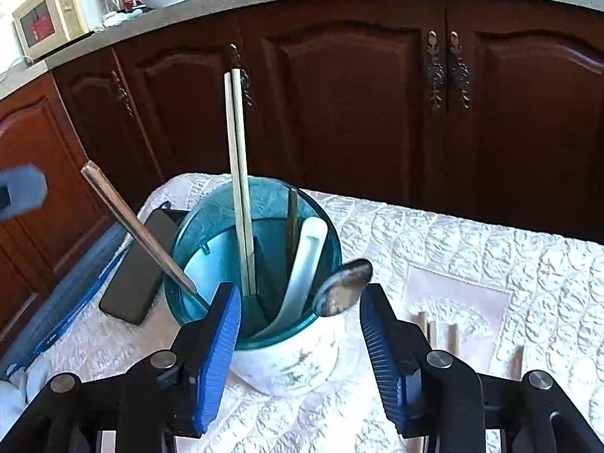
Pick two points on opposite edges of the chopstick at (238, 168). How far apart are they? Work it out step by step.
Actual size ≈ 17.2 cm
Edges: (231, 70), (248, 296)
Size in the image = √((248 − 231)² + (296 − 70)²) = 227 px
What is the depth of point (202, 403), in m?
0.073
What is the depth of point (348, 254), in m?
0.333
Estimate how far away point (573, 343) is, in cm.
21.4
